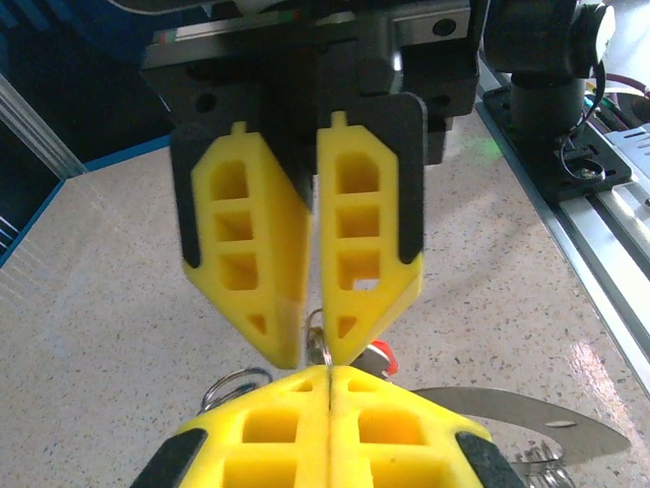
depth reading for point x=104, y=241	0.539 meters.
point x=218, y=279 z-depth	0.104 meters.
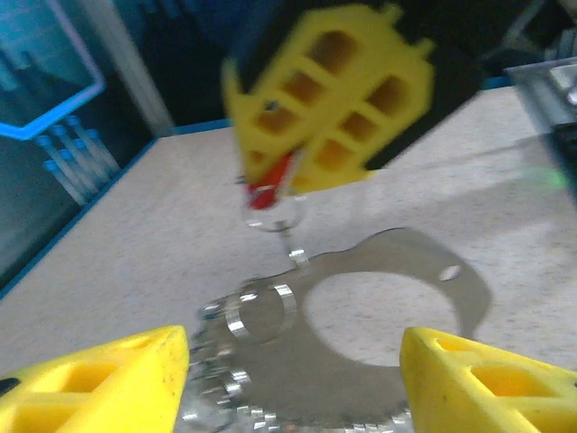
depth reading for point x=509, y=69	0.587 meters.
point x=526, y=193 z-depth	0.371 meters.
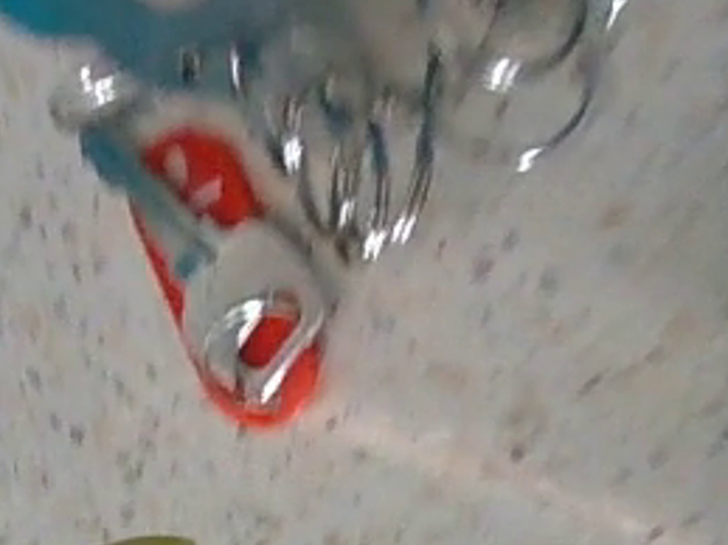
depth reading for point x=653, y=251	0.144 meters.
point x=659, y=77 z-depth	0.139 meters.
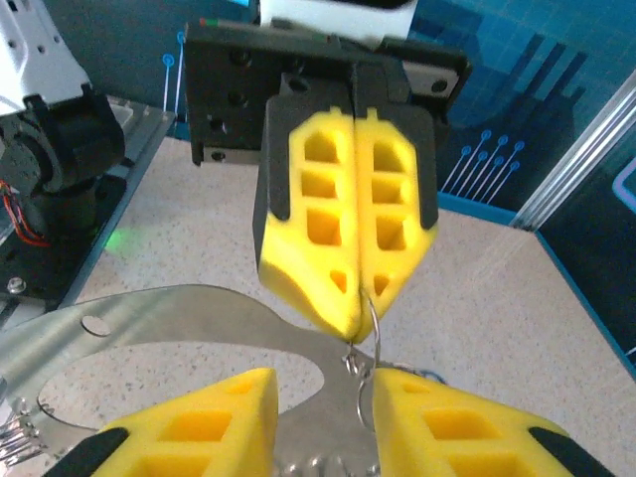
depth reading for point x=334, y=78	0.128 meters.
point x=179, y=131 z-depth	0.632 meters.
